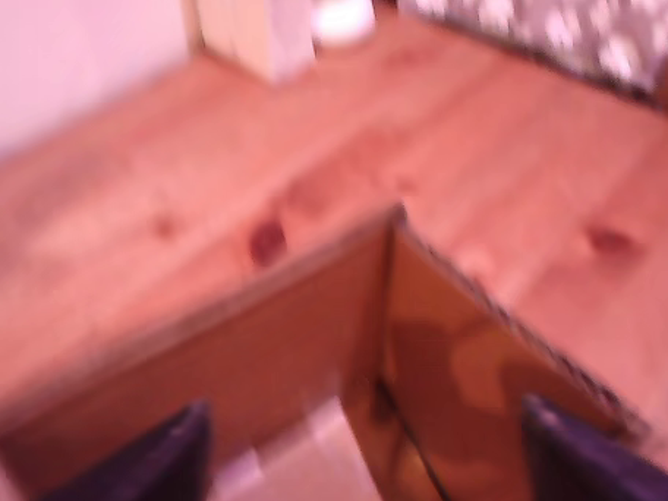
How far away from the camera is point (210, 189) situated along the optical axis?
1.566ft

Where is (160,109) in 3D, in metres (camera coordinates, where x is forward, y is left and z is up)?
(0.535, 0.139, 0.113)

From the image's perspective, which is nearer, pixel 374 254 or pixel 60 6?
pixel 374 254

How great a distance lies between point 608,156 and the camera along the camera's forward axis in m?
0.498

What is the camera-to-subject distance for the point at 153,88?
55.3 centimetres

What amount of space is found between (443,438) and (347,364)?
0.052 metres

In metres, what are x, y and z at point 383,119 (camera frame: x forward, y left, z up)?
(0.527, -0.039, 0.104)

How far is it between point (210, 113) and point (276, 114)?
0.173 feet

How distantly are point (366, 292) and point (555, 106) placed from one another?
0.352 meters

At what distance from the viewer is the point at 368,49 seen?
588 mm

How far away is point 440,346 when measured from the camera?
24.6 centimetres

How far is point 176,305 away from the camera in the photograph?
41.2 cm

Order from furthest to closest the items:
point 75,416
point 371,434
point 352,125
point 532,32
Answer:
point 532,32 → point 352,125 → point 371,434 → point 75,416

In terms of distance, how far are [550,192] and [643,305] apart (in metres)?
0.106

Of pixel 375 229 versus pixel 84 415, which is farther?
pixel 375 229

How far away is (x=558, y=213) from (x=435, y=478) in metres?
0.231

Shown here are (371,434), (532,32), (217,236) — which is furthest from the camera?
(532,32)

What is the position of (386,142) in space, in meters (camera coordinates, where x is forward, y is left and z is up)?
(0.509, -0.040, 0.083)

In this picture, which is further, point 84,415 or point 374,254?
point 374,254

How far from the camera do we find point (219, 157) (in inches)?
19.64

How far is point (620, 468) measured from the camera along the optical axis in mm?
94

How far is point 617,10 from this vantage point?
558mm

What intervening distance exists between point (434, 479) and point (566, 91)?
14.50 inches
